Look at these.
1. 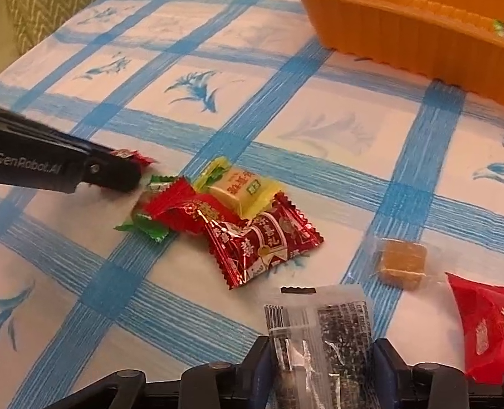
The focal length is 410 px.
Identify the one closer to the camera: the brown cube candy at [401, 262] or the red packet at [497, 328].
red packet
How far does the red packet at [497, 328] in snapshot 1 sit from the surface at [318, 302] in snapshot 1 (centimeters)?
7.1
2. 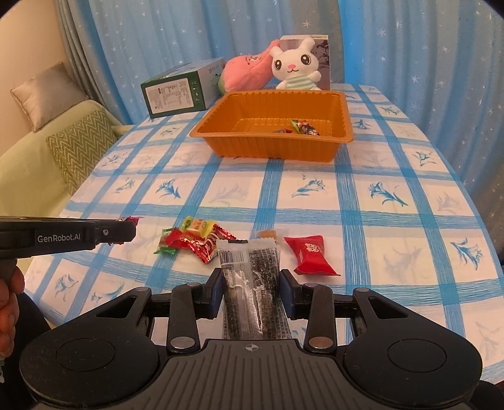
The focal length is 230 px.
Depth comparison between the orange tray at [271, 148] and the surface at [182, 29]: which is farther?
surface at [182, 29]
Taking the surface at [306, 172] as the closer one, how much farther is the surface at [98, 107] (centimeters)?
75.3
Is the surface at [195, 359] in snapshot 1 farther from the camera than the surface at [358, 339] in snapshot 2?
Yep
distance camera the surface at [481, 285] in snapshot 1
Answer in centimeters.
16.0
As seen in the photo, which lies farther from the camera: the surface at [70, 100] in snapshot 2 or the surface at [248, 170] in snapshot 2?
surface at [70, 100] in snapshot 2
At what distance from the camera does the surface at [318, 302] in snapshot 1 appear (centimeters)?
14.4
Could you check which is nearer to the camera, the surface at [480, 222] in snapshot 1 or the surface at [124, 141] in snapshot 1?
surface at [480, 222] in snapshot 1
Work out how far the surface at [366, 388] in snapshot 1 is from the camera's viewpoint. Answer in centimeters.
12.0
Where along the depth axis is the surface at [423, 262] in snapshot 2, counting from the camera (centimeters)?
22.9
